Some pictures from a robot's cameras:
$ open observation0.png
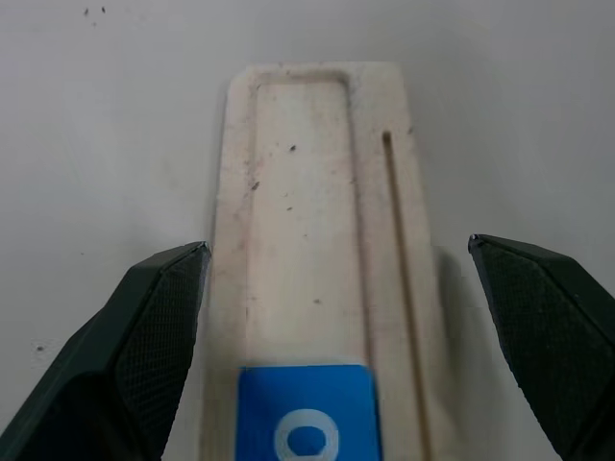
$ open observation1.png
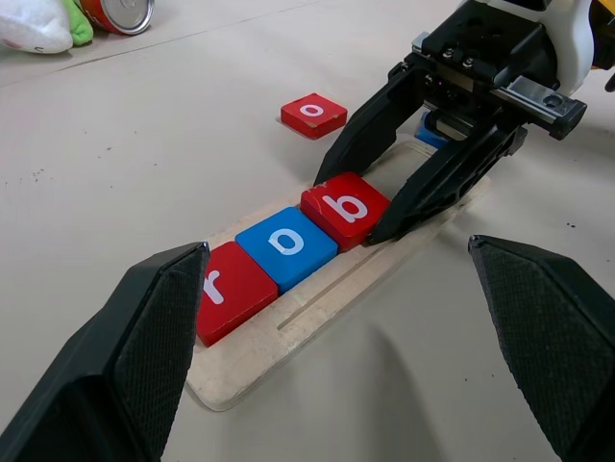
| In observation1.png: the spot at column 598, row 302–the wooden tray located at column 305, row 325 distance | 3.5 inches |
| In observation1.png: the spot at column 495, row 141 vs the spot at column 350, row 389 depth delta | 1.4 inches |
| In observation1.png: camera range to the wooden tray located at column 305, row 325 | 5.2 inches |
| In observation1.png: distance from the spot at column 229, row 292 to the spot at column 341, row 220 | 2.1 inches |
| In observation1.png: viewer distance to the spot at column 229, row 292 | 5.2 inches |
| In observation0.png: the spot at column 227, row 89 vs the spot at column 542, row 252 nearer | the spot at column 542, row 252 |
